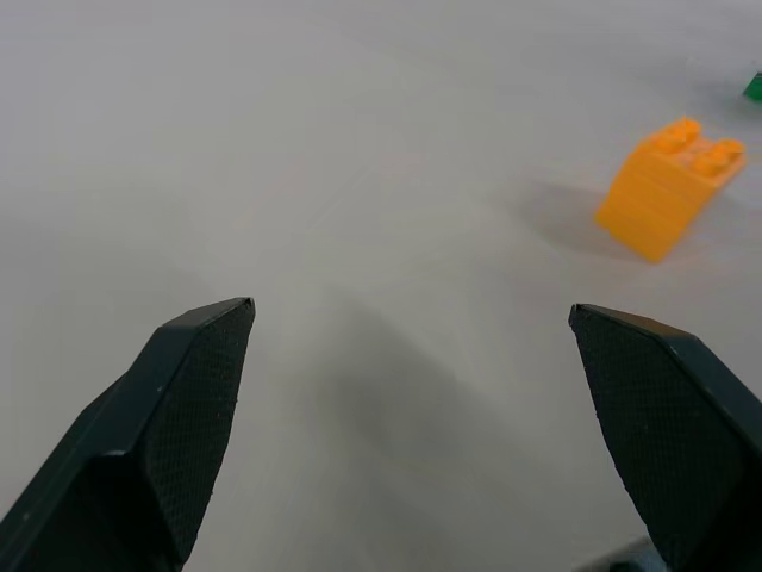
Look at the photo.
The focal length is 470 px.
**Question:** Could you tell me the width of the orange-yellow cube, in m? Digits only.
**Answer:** 0.032

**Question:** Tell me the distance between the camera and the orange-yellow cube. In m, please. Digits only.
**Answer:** 0.170

